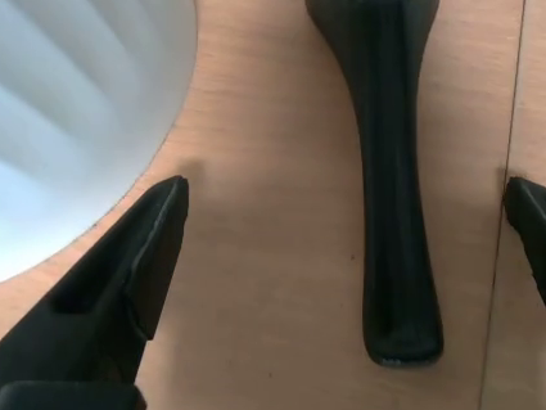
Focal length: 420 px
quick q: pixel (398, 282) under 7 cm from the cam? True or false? false
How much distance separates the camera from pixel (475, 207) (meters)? Pixel (475, 207) sits about 0.128 m away.
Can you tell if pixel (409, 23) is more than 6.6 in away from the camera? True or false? false
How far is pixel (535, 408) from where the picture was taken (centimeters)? Looks like 11.6 cm.
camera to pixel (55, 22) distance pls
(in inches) Roughly 4.1 in from the viewpoint.
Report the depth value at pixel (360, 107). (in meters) Depth: 0.133 m.
